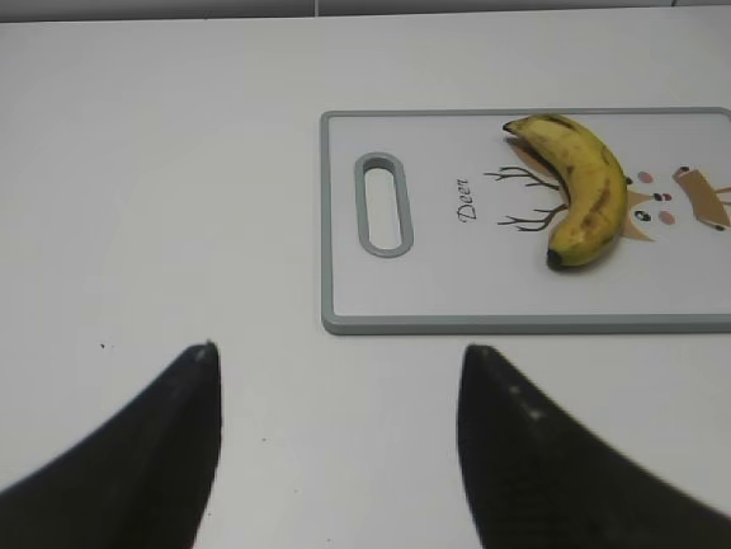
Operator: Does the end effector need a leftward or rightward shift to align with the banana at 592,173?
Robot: right
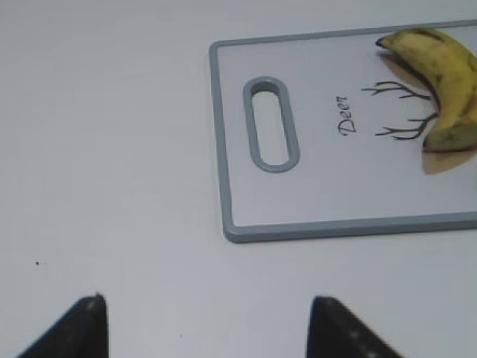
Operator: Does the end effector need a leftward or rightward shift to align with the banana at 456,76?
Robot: right
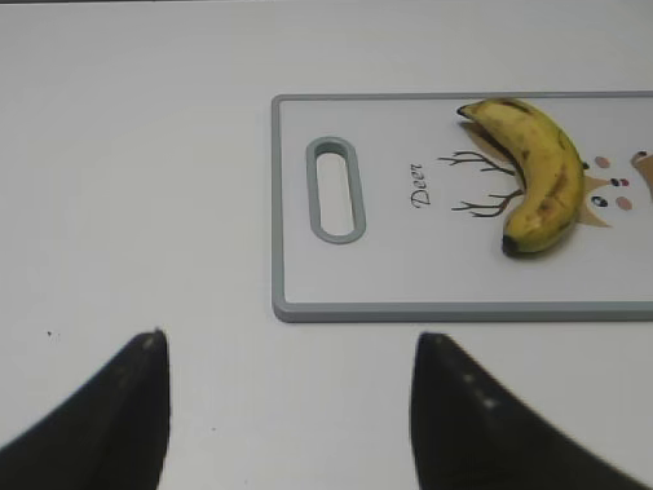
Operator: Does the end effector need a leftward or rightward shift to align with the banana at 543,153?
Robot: right
